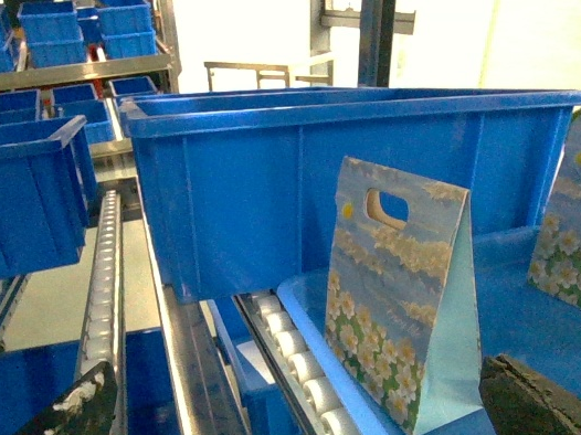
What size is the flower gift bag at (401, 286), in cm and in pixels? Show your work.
Physical size ≈ 15.7 cm
Opposite edges: (399, 171), (404, 431)
Size in the image = √((404 - 399)² + (431 - 171)²) = 260 px
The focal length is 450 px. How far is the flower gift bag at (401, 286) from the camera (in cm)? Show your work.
Distance = focal length · physical size / size in the image = 450 · 15.7 / 260 = 27.2 cm
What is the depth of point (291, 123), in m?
0.366
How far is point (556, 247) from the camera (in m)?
0.388
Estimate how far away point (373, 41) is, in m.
0.831
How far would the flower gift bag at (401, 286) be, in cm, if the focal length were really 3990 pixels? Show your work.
Distance = focal length · physical size / size in the image = 3990 · 15.7 / 260 = 240.9 cm
